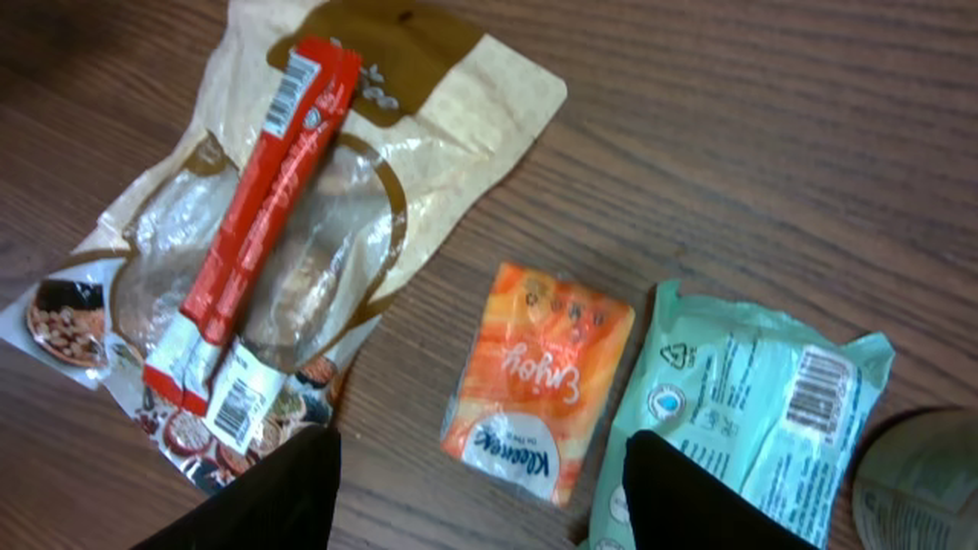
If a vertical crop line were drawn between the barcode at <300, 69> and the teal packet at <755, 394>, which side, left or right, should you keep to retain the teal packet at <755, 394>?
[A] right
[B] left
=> [A]
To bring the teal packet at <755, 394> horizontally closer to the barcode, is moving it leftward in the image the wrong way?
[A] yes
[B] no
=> [B]
